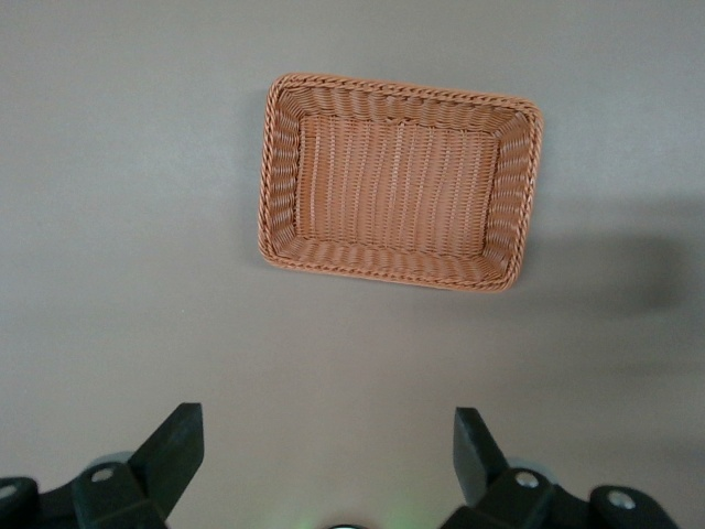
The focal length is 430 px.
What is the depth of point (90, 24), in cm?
57.4
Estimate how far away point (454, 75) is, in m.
0.569
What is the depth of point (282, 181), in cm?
57.3
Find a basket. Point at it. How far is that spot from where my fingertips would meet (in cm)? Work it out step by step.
Where the fingertips would meet: at (329, 430), depth ~ 16.4 cm
Basket: at (398, 182), depth ~ 59.6 cm
Ahead = object depth - fingertip depth = 59.6 - 16.4 = 43.2 cm
Right of the fingertips ~ 6.9 cm
Down from the fingertips ~ -18.3 cm
Distance = sqrt(ahead**2 + right**2 + down**2) = sqrt(43.2**2 + 6.9**2 + (-18.3)**2) = 47.4 cm
